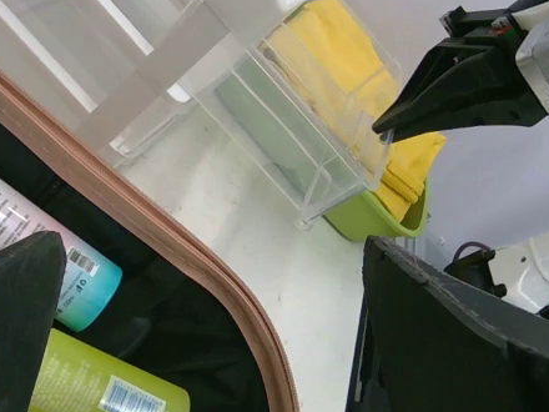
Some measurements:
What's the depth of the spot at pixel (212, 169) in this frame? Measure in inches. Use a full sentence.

In camera coordinates, the spot at pixel (212, 169) has a depth of 22.4 in.

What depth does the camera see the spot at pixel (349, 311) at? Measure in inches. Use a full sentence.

The spot at pixel (349, 311) lies at roughly 25.2 in from the camera.

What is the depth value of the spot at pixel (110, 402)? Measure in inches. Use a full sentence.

The distance between the lens and the spot at pixel (110, 402) is 11.2 in.

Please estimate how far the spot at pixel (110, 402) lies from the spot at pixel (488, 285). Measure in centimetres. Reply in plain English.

Straight-line distance, the spot at pixel (110, 402) to the spot at pixel (488, 285): 45.3 cm.

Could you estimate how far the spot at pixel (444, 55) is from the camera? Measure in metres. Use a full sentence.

In camera coordinates, the spot at pixel (444, 55) has a depth of 0.390 m.

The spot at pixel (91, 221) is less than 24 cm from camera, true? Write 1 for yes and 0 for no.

0

